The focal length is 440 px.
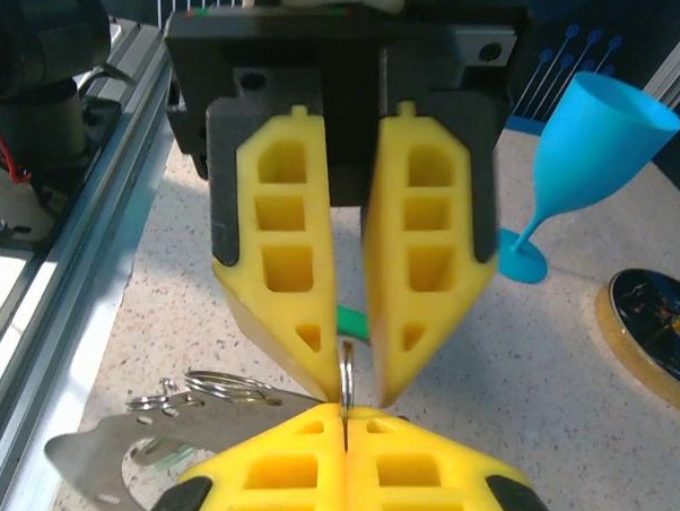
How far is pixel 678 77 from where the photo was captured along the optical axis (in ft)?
2.16

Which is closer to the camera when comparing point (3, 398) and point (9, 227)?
point (3, 398)

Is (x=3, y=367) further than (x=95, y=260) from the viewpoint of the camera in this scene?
No

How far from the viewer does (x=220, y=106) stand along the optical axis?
0.10 metres

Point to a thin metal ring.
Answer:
[345,373]

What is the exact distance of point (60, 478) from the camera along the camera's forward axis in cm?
21.7

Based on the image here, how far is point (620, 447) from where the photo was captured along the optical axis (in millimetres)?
311

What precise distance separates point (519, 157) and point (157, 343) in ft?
1.68

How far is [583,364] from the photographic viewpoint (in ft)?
1.18

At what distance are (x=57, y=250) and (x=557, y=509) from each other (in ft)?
1.22

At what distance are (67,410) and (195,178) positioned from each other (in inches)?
8.71

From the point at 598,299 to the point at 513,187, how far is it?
17.6 cm

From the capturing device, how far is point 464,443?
0.28 m

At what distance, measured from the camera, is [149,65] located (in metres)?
0.52

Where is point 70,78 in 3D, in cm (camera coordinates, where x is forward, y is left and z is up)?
(31.8, 19.4, 12.7)

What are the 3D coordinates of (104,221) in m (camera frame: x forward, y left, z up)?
(0.348, 0.186, 0.027)

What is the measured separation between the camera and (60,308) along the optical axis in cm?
28.4

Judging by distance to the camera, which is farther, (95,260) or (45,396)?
(95,260)

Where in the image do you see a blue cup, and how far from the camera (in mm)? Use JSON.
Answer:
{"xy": [593, 146], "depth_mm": 316}

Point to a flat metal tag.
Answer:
(101,447)
